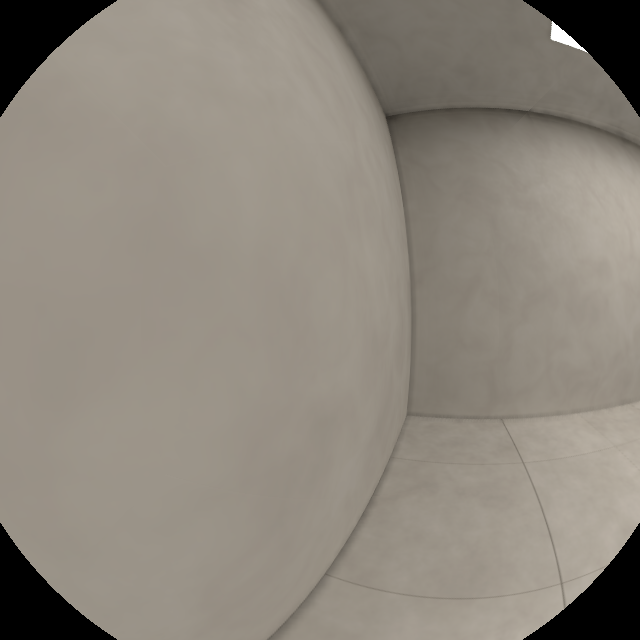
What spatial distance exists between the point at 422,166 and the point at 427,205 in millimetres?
451

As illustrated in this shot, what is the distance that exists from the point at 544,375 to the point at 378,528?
70.82 inches

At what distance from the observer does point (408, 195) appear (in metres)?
1.789

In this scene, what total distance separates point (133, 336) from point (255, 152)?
27.6 cm

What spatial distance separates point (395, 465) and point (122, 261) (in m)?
1.485

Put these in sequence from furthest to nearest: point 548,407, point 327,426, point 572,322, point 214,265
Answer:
point 548,407, point 572,322, point 327,426, point 214,265

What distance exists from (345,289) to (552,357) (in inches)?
80.86

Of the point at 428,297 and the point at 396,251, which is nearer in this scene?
the point at 396,251

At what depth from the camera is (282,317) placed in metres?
0.316

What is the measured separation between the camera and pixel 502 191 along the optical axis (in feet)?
4.416

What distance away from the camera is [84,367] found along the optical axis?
99 mm

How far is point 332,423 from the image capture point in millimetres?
461

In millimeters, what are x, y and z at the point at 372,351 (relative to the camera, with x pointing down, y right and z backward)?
(103, 171, -726)

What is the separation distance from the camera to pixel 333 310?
46.3 centimetres

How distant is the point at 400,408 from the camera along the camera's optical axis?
4.689 ft

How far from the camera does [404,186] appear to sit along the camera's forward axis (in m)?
1.800

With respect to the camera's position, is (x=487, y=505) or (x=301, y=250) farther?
(x=487, y=505)

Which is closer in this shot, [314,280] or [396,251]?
[314,280]

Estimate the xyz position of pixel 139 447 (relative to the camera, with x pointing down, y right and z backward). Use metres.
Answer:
(0.109, -0.154, -0.130)

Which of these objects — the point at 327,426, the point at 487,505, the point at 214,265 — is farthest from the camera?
the point at 487,505

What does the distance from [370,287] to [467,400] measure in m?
1.606

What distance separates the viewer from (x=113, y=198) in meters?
0.110

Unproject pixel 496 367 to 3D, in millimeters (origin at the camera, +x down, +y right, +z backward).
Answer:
(392, 1458, -1464)
